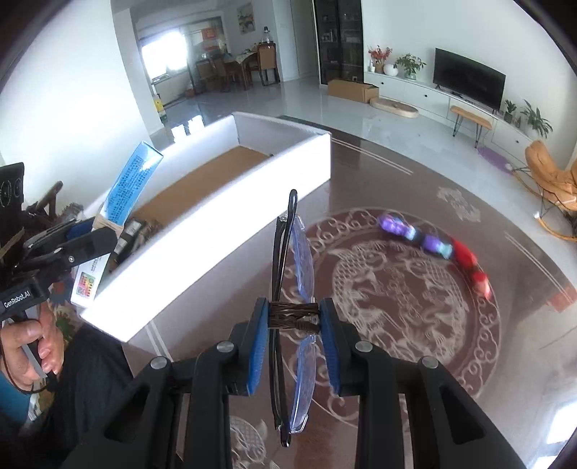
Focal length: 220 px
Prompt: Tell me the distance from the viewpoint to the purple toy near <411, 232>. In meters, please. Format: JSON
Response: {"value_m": 0.298}

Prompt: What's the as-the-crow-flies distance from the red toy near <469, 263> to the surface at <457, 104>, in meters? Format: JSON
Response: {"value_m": 2.588}

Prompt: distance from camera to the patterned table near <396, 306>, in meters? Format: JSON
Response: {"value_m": 0.262}

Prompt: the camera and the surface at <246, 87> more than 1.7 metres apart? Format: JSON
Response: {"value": true}

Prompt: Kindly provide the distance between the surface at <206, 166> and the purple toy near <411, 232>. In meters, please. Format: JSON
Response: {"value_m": 0.510}

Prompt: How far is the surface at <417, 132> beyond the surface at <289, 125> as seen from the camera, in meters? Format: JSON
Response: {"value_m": 1.325}

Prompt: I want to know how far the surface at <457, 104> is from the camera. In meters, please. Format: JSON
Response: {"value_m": 1.545}

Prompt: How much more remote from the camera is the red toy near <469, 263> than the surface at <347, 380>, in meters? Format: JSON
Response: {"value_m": 0.195}

